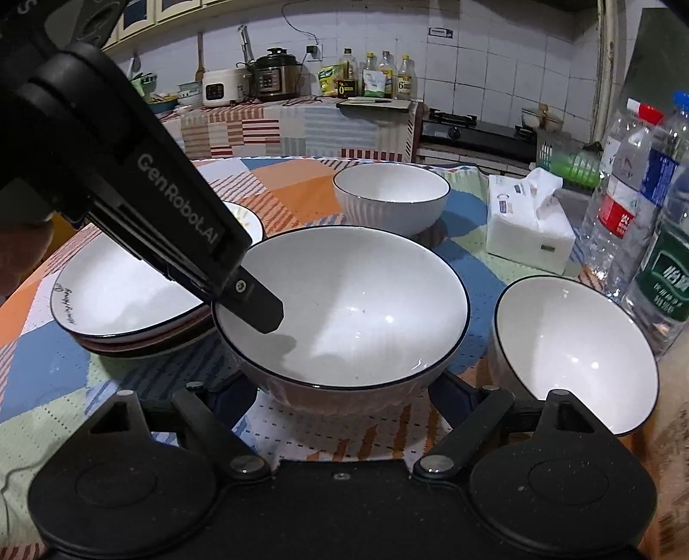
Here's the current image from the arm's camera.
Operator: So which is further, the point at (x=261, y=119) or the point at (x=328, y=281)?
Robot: the point at (x=261, y=119)
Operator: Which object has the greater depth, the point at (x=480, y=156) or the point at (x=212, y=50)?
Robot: the point at (x=212, y=50)
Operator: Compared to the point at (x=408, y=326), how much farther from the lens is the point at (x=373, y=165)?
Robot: approx. 191mm
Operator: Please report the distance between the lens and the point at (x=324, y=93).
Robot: approx. 1394mm
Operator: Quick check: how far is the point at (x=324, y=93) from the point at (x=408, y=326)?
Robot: approx. 1633mm
